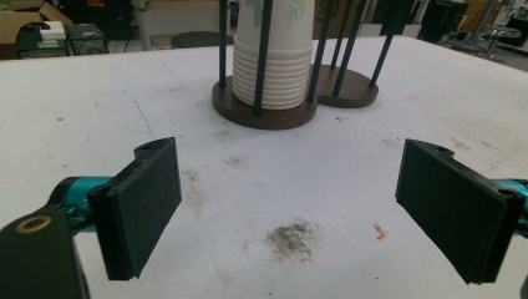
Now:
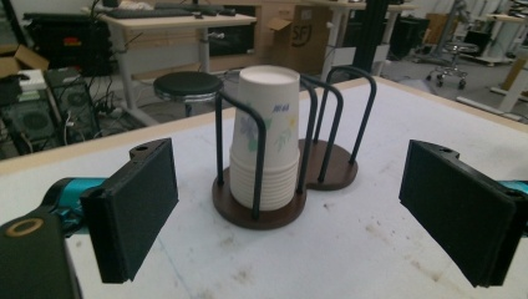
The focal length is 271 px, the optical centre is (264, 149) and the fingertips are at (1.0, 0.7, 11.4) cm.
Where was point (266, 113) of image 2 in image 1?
out of view
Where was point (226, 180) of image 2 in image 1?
[228, 83]
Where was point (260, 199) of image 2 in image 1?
[263, 93]
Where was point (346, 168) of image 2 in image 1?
[365, 90]
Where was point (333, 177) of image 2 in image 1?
[349, 94]
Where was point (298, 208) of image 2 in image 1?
[307, 114]
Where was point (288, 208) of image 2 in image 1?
[295, 111]
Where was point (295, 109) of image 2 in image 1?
out of view
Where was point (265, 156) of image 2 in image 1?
[271, 32]
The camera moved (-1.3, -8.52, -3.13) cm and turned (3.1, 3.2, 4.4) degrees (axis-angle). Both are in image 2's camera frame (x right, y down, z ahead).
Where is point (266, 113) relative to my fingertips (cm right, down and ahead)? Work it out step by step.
Same point in image 1: out of view, so can't triangulate
Depth ~ 22.8 cm
Right of the camera = (x - centre x) * depth / focal length = (266 - 264) * 22.8 / 271 = 0.2 cm
Down from the camera = (y - centre y) * depth / focal length = (113 - 149) * 22.8 / 271 = -3.0 cm
From the fingertips = (right, down, depth) - fingertips = (0.2, -3.0, 22.8) - (1.0, 0.7, 11.4) = (-0.8, -3.7, 11.4) cm
Between the fingers? no
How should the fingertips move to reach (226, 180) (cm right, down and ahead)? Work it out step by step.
Same point in image 1: (228, 83)
Lens distortion: small
Without the rotation = (228, 83) rotated by (-3.1, -3.2, -4.4) degrees = (209, 101)
Disparity in y = 101 - 180 = -79 px
Pixels from centre = 101 - 149 = -48 px
Depth = (focal length * move down - pixels from centre * move ahead) / disparity = (271 * (-8.52) - (-48) * (-3.13)) / (-79) = (-2308.92 - 150.24) / (-79) = -2459.16 / (-79) = 31.1 cm
Right of the camera = (x - centre x) * depth / focal length = (226 - 264) * 31.1 / 271 = -4.4 cm
Down from the camera = (y - centre y) * depth / focal length = (180 - 149) * 31.1 / 271 = 3.6 cm
From the fingertips = (right, down, depth) - fingertips = (-4.4, 3.6, 31.1) - (1.0, 0.7, 11.4) = (-5.4, 2.9, 19.7) cm
Between the fingers? no
